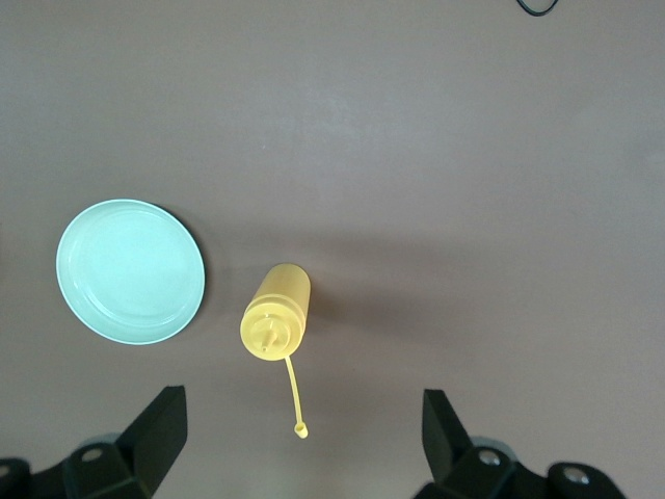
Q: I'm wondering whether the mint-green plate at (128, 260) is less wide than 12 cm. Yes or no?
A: No
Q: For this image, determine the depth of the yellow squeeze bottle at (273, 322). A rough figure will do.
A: Around 39 cm
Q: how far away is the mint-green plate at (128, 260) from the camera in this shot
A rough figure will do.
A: Around 55 cm
